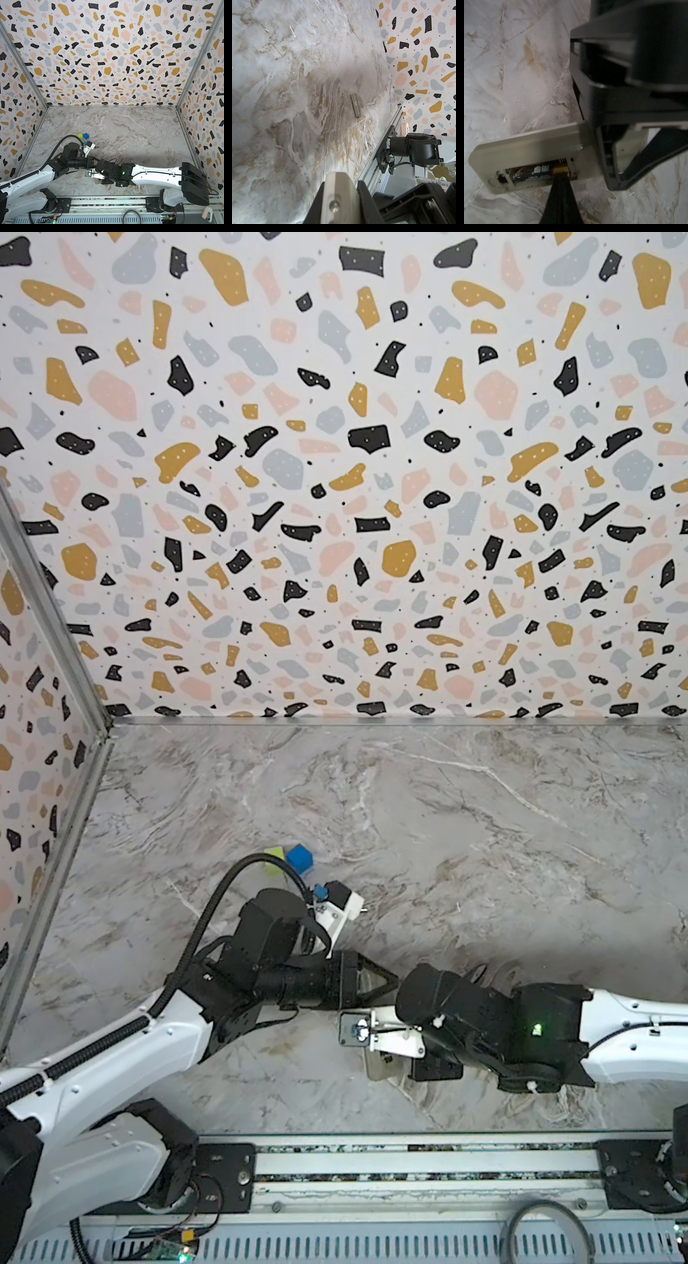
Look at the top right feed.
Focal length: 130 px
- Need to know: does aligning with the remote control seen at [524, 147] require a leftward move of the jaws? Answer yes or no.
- Yes.
